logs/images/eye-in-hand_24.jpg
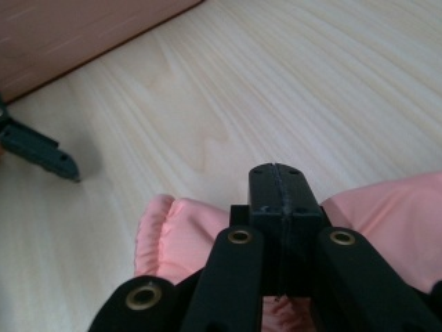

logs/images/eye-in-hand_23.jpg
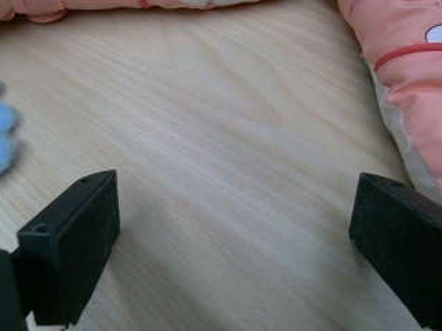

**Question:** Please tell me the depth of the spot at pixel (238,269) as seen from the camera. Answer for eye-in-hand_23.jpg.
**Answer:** Roughly 3.9 inches.

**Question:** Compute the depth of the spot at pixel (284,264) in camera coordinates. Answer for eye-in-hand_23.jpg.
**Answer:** Roughly 3.9 inches.

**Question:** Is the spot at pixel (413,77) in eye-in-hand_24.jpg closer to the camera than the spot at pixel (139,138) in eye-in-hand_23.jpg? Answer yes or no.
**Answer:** No.

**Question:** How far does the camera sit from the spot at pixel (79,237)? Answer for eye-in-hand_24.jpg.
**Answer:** Roughly 6.4 inches.

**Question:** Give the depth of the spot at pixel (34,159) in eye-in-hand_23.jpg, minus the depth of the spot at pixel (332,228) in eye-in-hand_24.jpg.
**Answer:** 1.5 inches.

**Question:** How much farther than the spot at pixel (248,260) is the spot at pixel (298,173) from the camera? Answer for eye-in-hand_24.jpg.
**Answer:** Roughly 1.8 inches.

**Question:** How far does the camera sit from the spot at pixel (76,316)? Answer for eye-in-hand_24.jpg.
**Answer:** Roughly 5.7 inches.

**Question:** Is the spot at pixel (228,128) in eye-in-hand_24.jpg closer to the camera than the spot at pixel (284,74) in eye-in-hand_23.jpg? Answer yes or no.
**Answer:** No.

